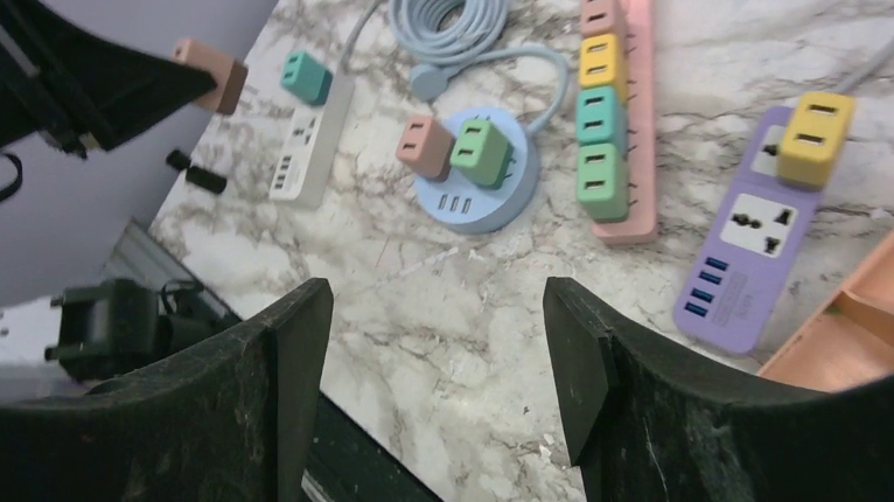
(1) If you faced the camera, which of your ears, left or right, would be farther from the teal plug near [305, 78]?
Solution: left
(2) A robot computes the horizontal offset from the green cube near [481, 151] to the teal plug in image pixels, with x increasing rightward. Is that offset negative or positive?
Solution: negative
(3) Were the photo printed and hung upside down on a wall, which of the green cube near [481, 151] or the brown cube near [198, 55] would be seen nearer the ceiling?
Solution: the green cube
(4) When handing tools across in bottom-to-top image order, which of the brown cube near [198, 55] or the green cube near [481, 151] passes over last?
Solution: the brown cube
(5) For the green cube near [481, 151] to have a larger x coordinate than the brown cube near [198, 55], which way must the x-axis increase across the image: left or right?
Solution: right
